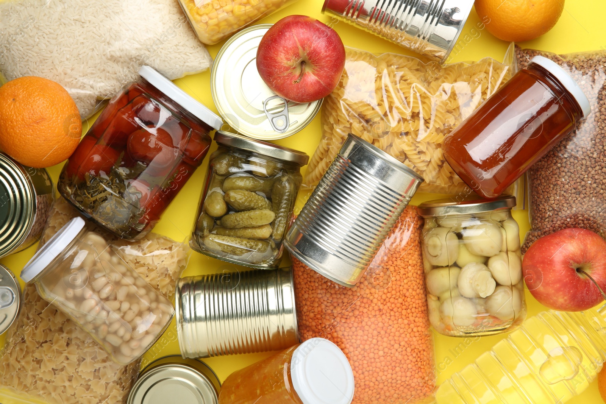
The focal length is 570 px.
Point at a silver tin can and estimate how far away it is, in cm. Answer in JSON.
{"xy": [351, 211], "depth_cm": 45.5}
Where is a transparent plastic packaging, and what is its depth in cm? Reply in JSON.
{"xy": [405, 111], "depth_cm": 49.7}
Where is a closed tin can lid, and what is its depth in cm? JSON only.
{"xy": [253, 91], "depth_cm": 51.3}
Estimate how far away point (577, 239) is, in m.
0.488
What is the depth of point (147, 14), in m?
0.495
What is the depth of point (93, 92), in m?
0.506
